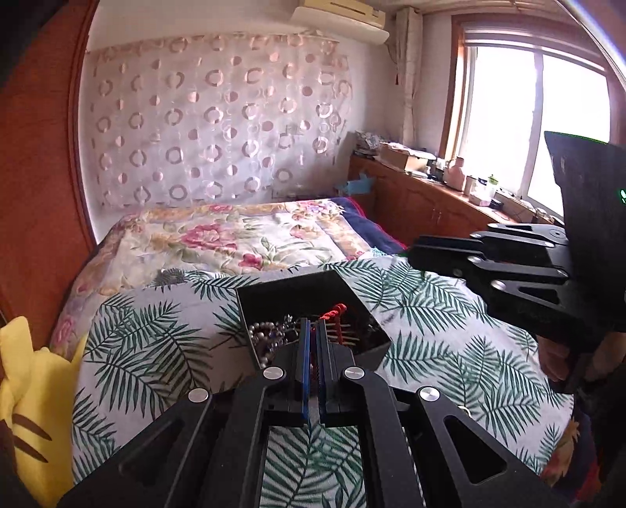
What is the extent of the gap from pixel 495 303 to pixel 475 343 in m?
0.261

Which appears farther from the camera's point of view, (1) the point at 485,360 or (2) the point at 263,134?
(2) the point at 263,134

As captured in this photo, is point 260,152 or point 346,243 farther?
point 260,152

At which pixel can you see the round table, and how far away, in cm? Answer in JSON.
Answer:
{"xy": [157, 344], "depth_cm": 24.0}

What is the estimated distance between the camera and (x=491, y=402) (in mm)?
202

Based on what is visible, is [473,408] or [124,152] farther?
[124,152]

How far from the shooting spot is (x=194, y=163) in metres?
1.652

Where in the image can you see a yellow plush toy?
(24, 391)

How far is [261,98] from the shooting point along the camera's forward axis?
1557 mm

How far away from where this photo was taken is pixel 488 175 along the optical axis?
123.9 centimetres

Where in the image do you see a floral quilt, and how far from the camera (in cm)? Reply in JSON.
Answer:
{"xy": [235, 235], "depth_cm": 106.6}

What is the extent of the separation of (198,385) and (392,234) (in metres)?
1.822

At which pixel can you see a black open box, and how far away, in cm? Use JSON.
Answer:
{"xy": [297, 291], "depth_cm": 29.3}

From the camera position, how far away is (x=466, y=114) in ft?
4.593

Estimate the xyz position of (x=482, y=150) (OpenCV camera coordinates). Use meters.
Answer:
(1.358, -0.927, 1.396)

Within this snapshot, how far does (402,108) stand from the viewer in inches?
67.27

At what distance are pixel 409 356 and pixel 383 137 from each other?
2.262 m

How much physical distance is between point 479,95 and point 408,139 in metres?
0.831

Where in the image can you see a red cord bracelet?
(337, 313)

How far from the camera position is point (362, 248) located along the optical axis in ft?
3.463

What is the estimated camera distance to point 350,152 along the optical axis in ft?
6.965

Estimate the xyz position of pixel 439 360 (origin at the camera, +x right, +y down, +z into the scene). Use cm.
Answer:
(16.3, 12.2, 26.2)
